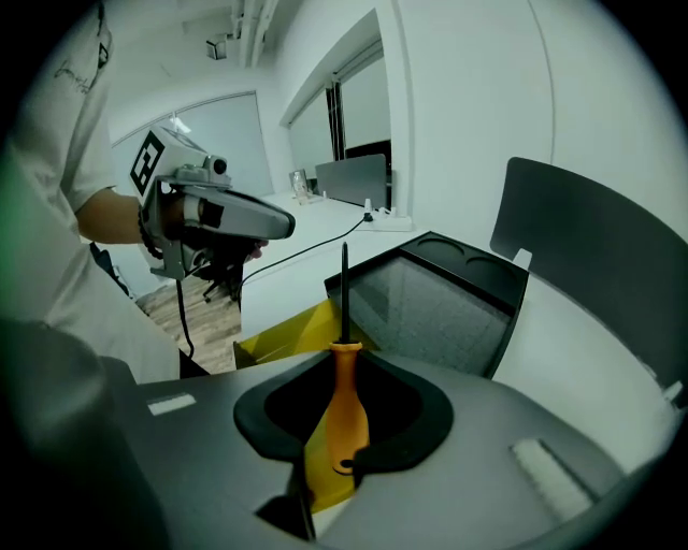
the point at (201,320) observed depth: 1191mm
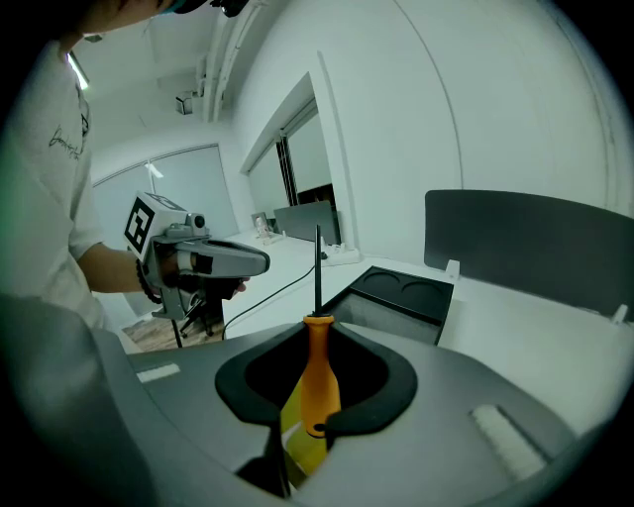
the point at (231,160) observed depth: 2122mm
